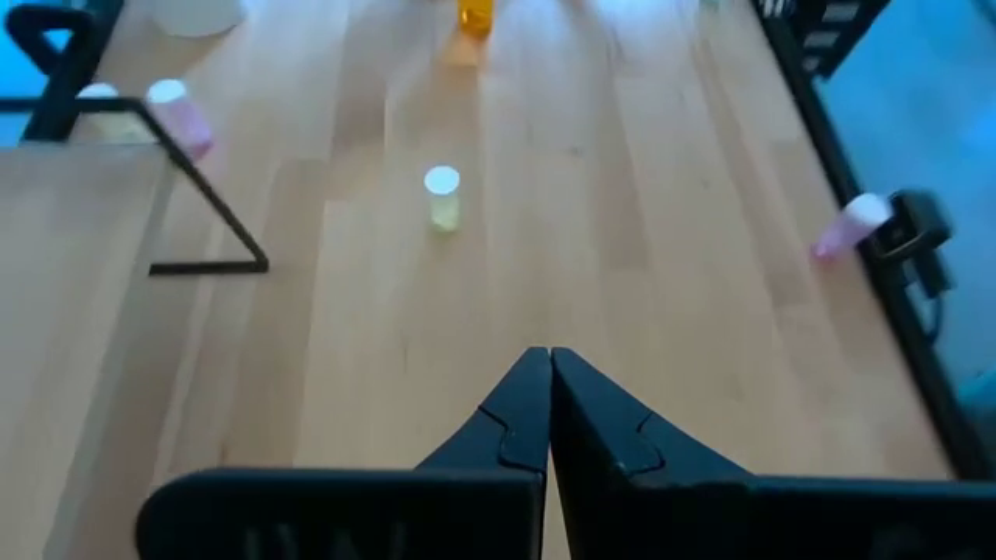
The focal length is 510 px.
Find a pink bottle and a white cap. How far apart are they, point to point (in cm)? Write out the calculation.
Pink bottle: at (866, 212), depth ≈ 39.0 cm
White cap: at (444, 176), depth ≈ 38.1 cm
Gap in the image plane ≈ 32.9 cm
Depth gap = 39.0 - 38.1 = 0.9 cm
Distance = √(gap in the image plane² + depth gap²) = √(32.9² + 0.9²) = 32.9 cm
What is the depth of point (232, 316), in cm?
39.3
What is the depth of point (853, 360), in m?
0.401
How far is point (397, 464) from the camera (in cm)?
35.1
